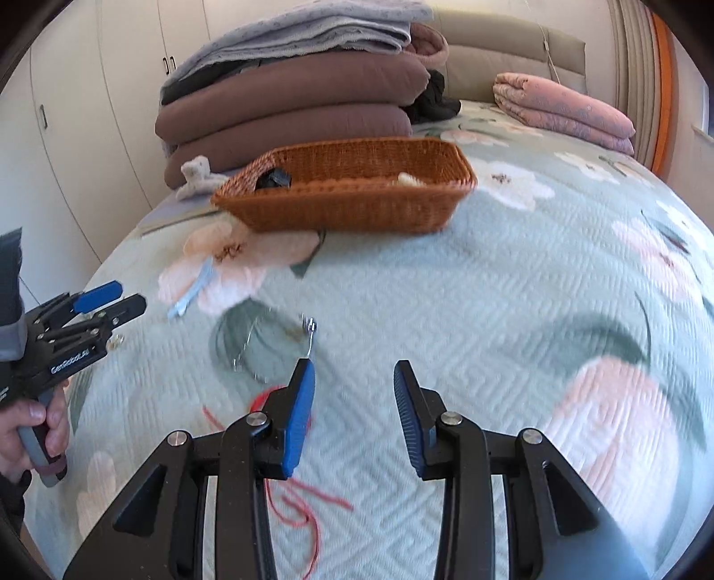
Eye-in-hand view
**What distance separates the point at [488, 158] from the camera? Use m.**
0.443 m

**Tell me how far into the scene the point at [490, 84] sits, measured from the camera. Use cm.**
100.1 cm

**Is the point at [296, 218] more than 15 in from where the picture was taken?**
No

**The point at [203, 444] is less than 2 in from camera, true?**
No

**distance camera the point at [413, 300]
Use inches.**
8.4 in

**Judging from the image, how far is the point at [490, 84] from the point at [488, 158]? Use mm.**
1127 mm

